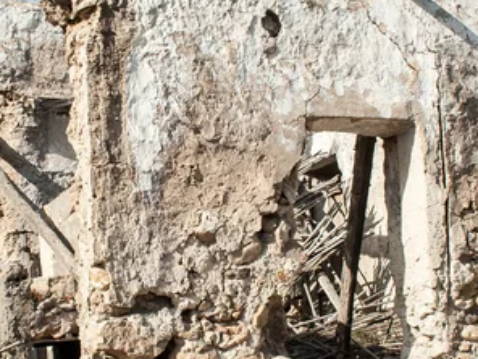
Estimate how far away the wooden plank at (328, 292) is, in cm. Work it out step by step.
Endpoints: (318, 272), (340, 308)
Actual size: about 40.0 cm
Apparent size = sqrt((340 - 318)^2 + (308 - 272)^2) = 42 px
Focal length: about 840 px
Depth = focal length * actual size / apparent size = 840 * 40.0 / 42 = 800.0 cm
